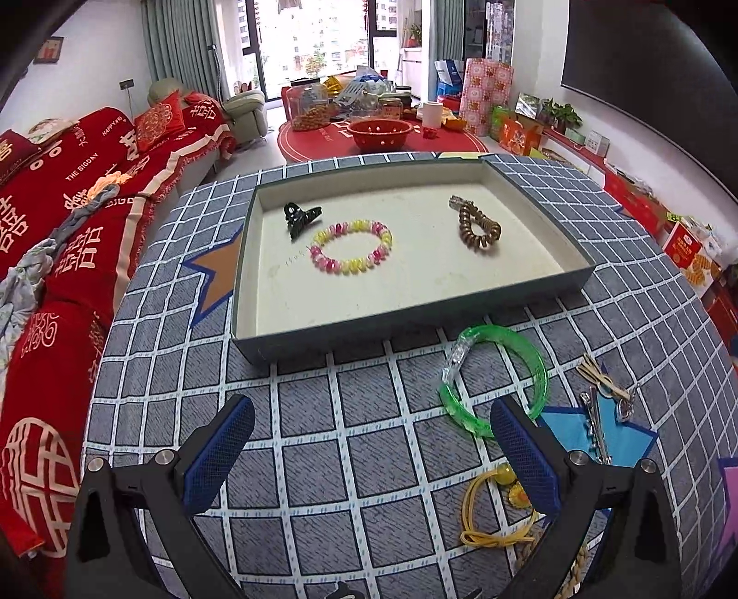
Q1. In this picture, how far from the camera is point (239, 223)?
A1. 11.5 in.

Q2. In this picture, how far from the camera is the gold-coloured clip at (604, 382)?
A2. 6.2 in.

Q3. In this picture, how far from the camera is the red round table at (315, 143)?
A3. 30.5 in.

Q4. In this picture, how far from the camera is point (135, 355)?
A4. 7.4 in.

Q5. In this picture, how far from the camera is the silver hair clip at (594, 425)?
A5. 5.4 in.

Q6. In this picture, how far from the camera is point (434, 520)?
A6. 4.8 in.

